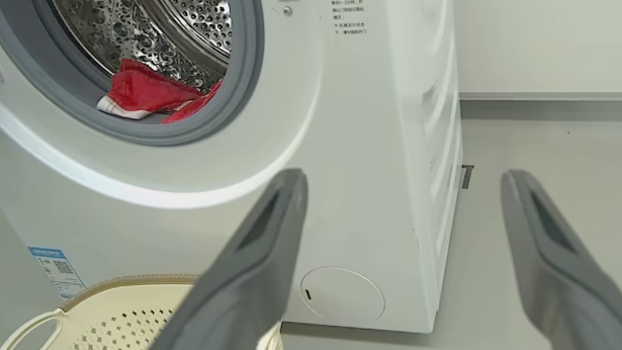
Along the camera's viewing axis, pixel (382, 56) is 422 mm out.
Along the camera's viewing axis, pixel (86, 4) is 658 mm out.
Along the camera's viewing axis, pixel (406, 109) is 457 mm out.
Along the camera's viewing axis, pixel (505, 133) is 1016 mm out.
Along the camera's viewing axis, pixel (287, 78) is 479 mm out.
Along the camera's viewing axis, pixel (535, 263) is 89 mm out.
